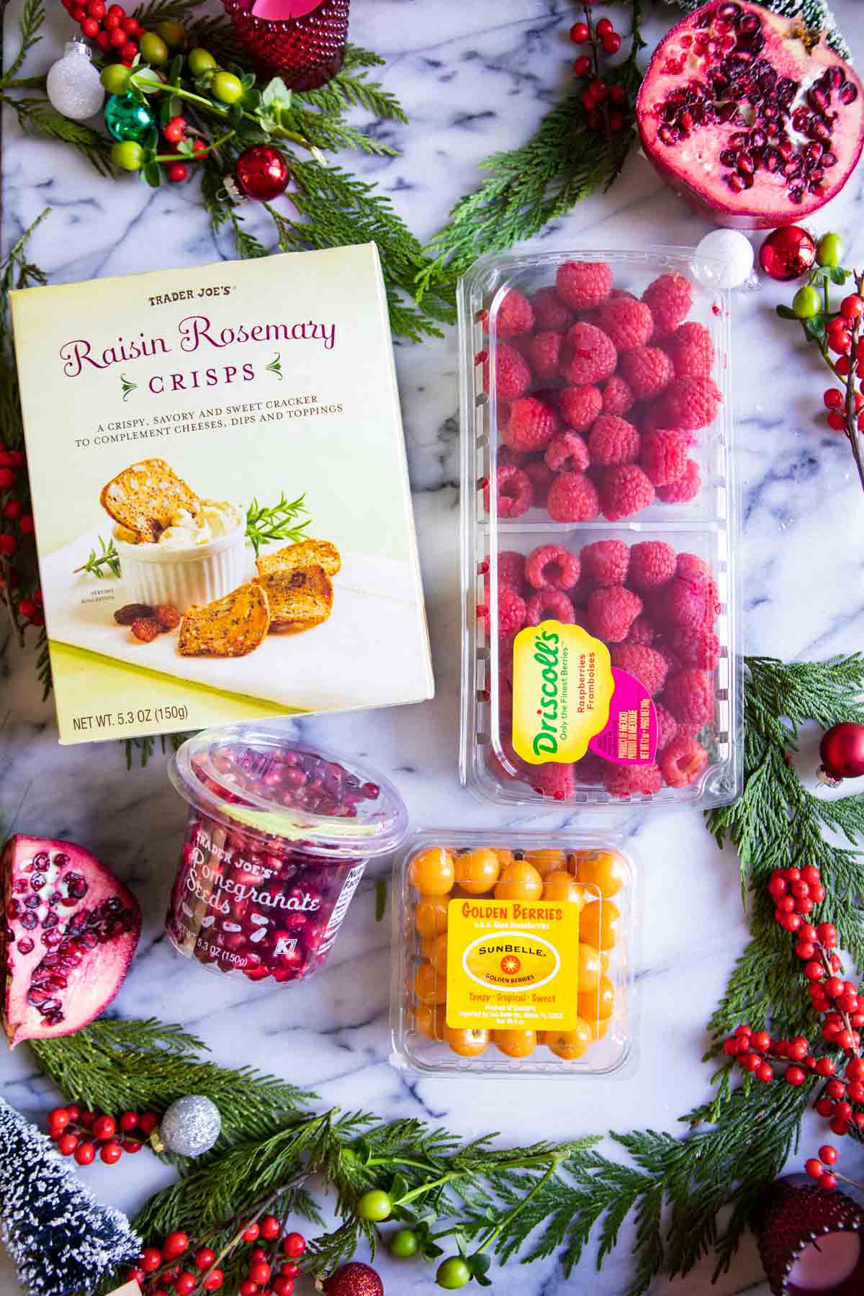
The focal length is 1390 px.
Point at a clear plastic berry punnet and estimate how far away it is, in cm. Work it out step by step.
Location: (657, 520)
Opposite edges: (587, 252), (614, 803)
Apparent size = sqrt((614 - 587)^2 + (803 - 252)^2) = 552 px
Real size: about 22.8 cm
Distance from the camera = focal length * real size / apparent size = 1390 * 22.8 / 552 = 57.4 cm
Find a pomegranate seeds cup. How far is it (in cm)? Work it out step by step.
Location: (272, 848)
Opposite edges: (236, 975), (303, 744)
Apparent size = sqrt((303 - 236)^2 + (975 - 744)^2) = 241 px
Real size: about 9.7 cm
Distance from the camera = focal length * real size / apparent size = 1390 * 9.7 / 241 = 55.9 cm
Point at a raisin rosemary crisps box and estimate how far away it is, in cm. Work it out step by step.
Location: (222, 492)
Opposite edges: (199, 267), (241, 718)
Apparent size = sqrt((241 - 199)^2 + (718 - 267)^2) = 453 px
Real size: about 18.3 cm
Distance from the camera = focal length * real size / apparent size = 1390 * 18.3 / 453 = 56.2 cm
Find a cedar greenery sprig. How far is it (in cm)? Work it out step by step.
Location: (163, 1075)
Opposite edges: (34, 1043), (309, 1101)
Apparent size = sqrt((309 - 34)^2 + (1101 - 1043)^2) = 281 px
Real size: about 12.2 cm
Distance from the camera = focal length * real size / apparent size = 1390 * 12.2 / 281 = 60.3 cm
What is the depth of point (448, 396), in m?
0.611
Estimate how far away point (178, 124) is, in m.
0.585
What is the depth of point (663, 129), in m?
0.581
